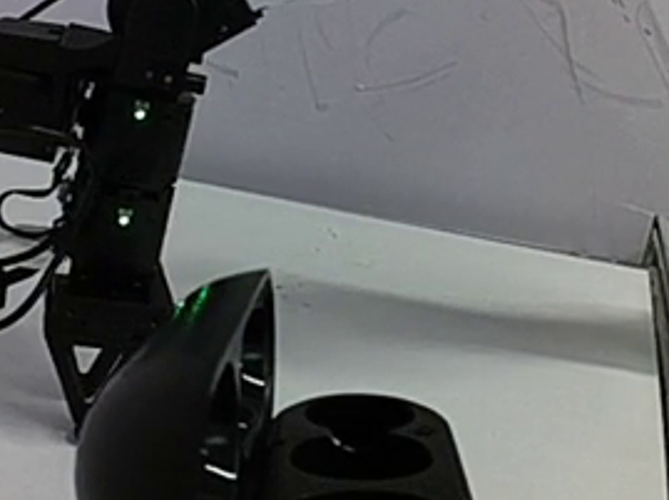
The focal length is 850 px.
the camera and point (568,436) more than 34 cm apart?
Yes
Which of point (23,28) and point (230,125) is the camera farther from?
I'd go with point (230,125).
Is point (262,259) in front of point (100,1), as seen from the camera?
Yes
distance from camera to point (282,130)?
That's 82.2 cm.
